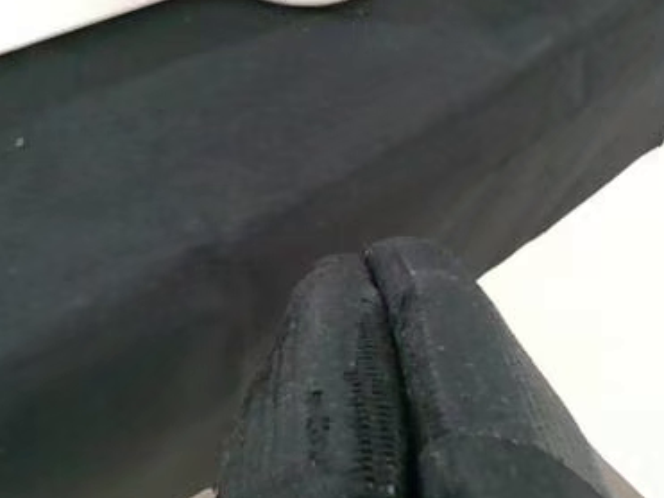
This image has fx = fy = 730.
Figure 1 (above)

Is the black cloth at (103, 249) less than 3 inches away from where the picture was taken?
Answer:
No
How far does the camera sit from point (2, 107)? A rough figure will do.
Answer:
7 inches
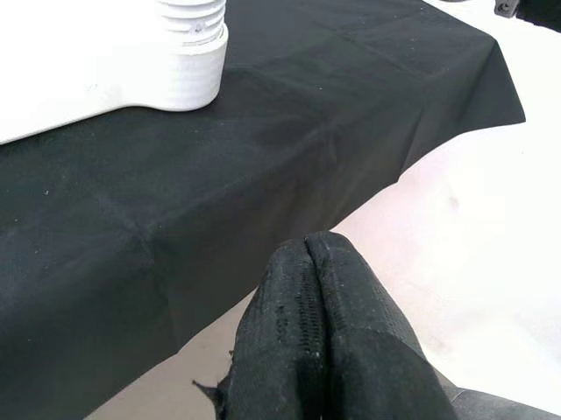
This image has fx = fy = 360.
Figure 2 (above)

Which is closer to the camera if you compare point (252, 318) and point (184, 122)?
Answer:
Point (252, 318)
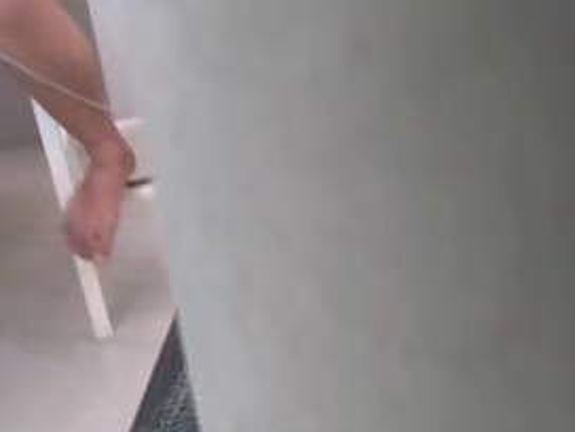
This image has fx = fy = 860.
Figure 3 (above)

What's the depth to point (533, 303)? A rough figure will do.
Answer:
2 inches
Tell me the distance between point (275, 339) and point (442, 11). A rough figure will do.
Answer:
1 inch
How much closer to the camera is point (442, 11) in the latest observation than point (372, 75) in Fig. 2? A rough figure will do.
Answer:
13 inches
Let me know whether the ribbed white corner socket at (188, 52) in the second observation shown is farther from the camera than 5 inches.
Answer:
Yes
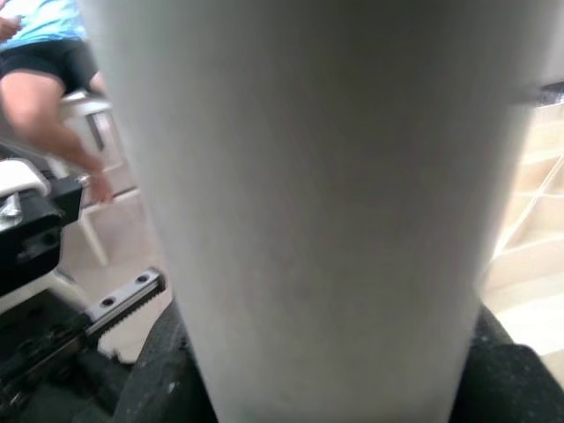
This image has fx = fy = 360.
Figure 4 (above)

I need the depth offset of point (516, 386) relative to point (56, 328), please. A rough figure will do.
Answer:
-3 inches
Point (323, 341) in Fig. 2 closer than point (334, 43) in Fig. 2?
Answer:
Yes
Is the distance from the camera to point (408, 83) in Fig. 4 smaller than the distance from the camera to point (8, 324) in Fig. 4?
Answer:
Yes
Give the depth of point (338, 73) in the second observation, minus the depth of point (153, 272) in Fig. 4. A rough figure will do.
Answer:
7 inches
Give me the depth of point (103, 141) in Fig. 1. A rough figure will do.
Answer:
7 inches
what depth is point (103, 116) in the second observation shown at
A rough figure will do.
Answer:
9 inches
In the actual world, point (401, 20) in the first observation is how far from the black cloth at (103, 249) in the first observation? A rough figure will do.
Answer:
5 inches
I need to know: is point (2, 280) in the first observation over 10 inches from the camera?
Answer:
No
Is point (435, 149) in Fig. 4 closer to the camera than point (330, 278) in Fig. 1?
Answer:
Yes
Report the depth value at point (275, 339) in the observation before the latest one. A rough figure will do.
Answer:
2 inches
